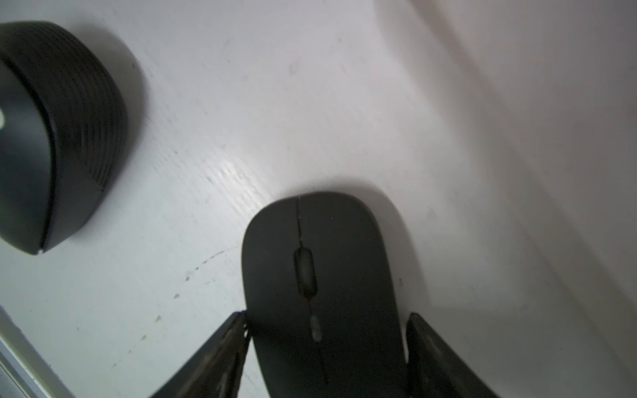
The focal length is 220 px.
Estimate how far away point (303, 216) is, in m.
0.085
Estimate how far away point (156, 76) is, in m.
0.096
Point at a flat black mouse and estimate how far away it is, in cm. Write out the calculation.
Pixel: (320, 275)
Edge pixels: (245, 312), (393, 289)
Size in pixels = sqrt((393 - 245)**2 + (312 - 289)**2) = 150 px
Physical size ~ 5.9 cm
Distance = focal length * physical size / size in pixels = 220 * 5.9 / 150 = 8.7 cm
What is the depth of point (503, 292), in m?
0.089
